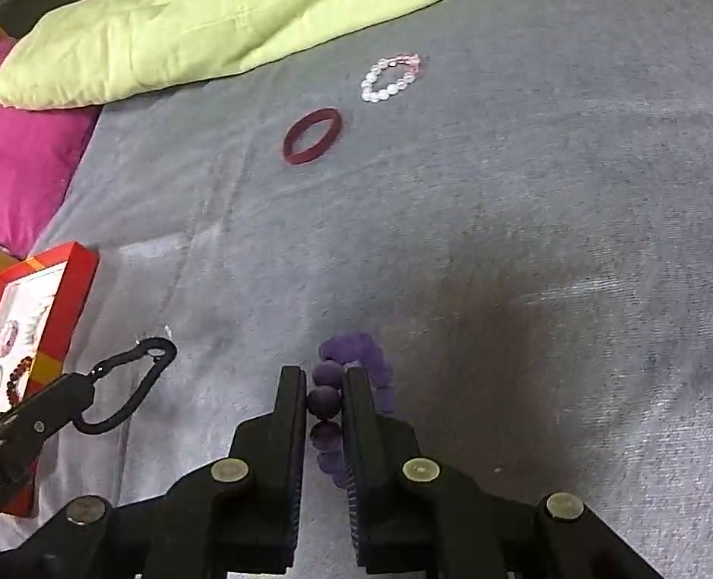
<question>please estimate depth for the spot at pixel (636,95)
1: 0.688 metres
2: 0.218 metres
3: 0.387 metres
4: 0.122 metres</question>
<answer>2</answer>
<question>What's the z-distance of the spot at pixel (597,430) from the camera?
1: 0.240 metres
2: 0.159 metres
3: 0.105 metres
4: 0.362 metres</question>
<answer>2</answer>
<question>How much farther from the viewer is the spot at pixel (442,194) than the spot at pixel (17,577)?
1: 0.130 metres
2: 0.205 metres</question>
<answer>2</answer>
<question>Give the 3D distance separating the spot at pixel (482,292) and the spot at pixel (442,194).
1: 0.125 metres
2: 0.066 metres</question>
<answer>2</answer>
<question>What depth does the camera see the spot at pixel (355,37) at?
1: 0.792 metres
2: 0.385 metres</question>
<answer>2</answer>
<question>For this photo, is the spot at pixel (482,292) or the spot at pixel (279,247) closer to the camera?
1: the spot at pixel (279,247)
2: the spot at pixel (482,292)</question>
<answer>2</answer>
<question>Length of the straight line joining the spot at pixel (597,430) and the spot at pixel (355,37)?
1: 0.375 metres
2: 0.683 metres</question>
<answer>1</answer>
